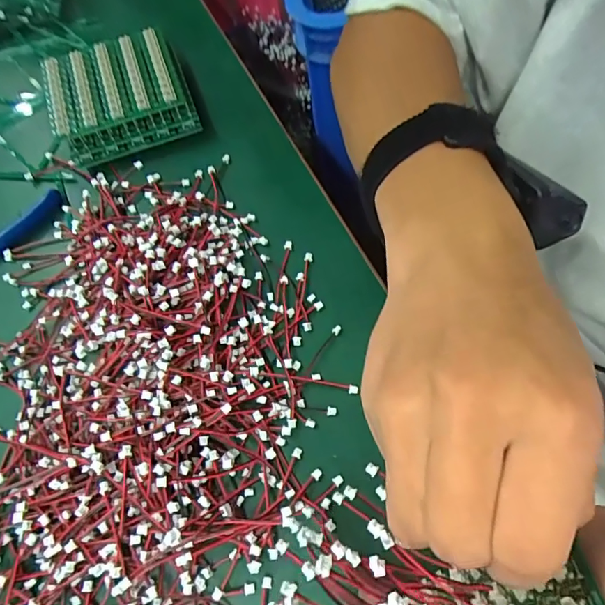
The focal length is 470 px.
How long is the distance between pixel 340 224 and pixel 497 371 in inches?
7.08

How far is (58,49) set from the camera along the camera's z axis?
37.6 cm

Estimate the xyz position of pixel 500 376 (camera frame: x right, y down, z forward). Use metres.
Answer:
(0.052, 0.019, 0.123)

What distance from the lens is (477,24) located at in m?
0.252

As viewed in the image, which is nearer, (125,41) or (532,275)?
(532,275)

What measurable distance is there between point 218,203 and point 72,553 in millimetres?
205

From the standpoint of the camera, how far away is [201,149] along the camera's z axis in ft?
1.049

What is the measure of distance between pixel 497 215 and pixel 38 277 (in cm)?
26.7

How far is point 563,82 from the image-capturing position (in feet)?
0.777

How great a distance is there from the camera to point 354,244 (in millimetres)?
284

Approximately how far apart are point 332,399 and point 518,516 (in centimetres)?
12.9

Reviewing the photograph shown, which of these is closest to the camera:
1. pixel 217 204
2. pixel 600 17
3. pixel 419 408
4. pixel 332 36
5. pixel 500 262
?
pixel 419 408

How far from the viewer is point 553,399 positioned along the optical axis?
0.117m

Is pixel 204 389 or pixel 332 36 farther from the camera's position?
pixel 332 36

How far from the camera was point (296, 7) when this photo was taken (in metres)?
0.429

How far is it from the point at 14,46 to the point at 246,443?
37.7 cm

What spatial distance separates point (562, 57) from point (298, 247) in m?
0.166

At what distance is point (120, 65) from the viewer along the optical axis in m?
0.319

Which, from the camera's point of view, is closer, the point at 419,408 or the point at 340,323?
the point at 419,408

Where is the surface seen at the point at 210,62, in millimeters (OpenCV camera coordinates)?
(-70, -183, 354)

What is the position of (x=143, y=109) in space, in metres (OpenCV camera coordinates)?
(-0.105, -0.128, 0.307)

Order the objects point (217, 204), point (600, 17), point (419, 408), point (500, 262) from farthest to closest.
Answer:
point (217, 204) → point (600, 17) → point (500, 262) → point (419, 408)

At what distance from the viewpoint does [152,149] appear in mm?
320
